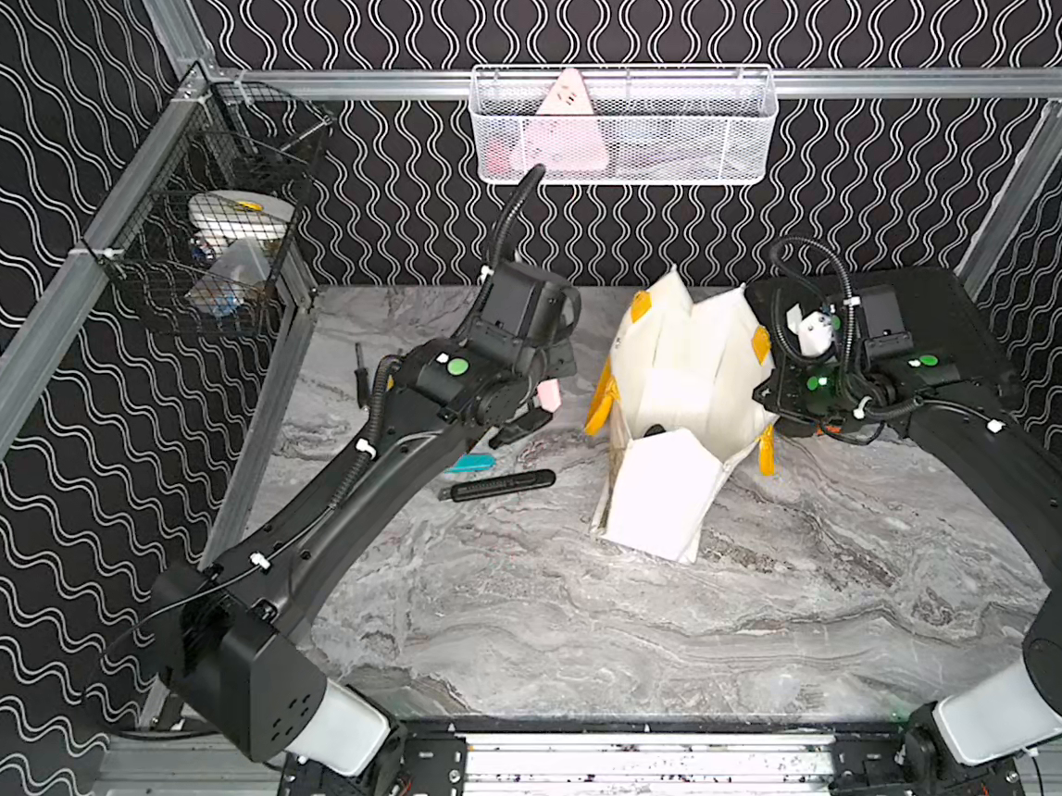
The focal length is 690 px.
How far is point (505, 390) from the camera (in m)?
0.55
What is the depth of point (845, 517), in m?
0.96
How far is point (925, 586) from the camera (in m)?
0.90
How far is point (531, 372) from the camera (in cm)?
60.0
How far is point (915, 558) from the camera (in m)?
0.92
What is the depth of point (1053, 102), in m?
0.98
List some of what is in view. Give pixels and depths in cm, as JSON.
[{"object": "pink triangular card", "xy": [556, 136], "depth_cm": 88.1}]
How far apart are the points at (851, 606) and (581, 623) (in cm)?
34.4
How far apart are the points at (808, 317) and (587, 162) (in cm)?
35.1
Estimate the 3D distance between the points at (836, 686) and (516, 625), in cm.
39.4
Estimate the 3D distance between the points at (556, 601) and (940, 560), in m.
0.51
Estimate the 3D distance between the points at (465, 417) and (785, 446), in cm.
64.5
